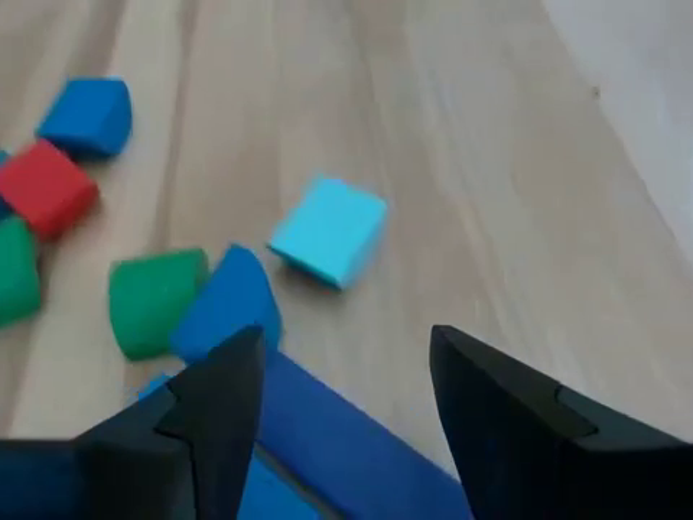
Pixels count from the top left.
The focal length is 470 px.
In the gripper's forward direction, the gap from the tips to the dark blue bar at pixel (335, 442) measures 10 millimetres.
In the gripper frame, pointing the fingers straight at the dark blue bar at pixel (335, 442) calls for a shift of 1 millimetre left and 38 millimetres down.
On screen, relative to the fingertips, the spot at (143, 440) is lower.
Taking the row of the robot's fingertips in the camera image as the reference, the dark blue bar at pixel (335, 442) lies below it.
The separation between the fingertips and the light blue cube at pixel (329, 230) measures 63 millimetres.
